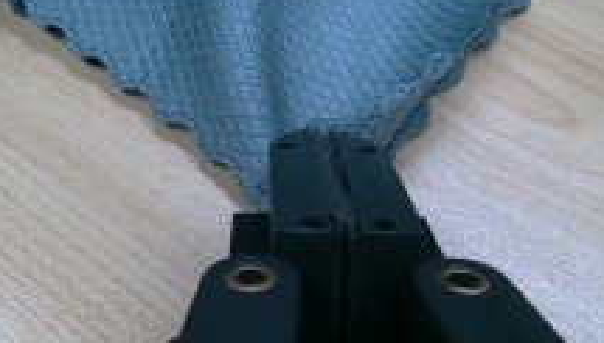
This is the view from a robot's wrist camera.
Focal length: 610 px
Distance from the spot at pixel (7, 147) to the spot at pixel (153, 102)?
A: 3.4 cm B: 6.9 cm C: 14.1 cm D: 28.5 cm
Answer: A: 3.4 cm
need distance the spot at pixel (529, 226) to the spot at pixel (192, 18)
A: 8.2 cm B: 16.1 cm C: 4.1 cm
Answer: A: 8.2 cm
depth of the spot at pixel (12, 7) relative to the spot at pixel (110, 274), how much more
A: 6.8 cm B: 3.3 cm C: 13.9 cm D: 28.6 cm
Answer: B: 3.3 cm
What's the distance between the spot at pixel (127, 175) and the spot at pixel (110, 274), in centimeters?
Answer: 2.1 cm
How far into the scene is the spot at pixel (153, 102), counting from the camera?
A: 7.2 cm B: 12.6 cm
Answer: B: 12.6 cm
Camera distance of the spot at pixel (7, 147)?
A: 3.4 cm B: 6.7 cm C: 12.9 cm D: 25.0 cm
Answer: C: 12.9 cm
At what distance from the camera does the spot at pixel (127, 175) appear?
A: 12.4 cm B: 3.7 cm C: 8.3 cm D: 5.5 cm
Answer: A: 12.4 cm
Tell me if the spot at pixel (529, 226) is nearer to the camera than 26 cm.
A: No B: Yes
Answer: B: Yes
